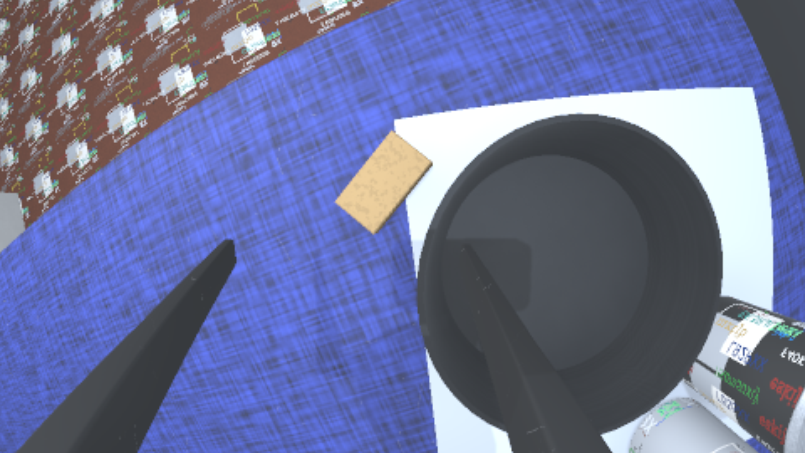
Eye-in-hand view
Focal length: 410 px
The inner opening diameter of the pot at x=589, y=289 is 144 mm.
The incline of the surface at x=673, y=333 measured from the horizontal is 84 degrees.
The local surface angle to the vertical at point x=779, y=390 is 0 degrees.
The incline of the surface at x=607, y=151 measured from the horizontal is 82 degrees.
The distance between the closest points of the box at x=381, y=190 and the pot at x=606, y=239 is 20 mm.
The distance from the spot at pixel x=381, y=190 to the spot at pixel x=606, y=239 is 134 mm.
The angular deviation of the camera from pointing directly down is 6 degrees.
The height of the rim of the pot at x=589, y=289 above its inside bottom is 64 mm.
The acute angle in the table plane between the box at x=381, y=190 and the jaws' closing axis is 52 degrees.
